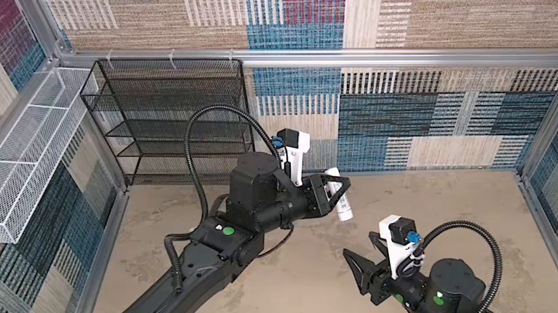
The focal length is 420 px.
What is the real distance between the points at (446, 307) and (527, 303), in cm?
52.0
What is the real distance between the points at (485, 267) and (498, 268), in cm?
51.9
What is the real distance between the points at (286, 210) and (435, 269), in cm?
23.1
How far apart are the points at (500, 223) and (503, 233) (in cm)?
3.6
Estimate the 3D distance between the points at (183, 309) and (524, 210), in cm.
94.5
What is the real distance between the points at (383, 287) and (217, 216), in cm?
27.2
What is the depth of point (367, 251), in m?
1.055
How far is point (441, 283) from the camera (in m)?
0.547
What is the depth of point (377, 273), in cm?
65.7
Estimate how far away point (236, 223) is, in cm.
59.3
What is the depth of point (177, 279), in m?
0.508
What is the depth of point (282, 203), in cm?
64.1
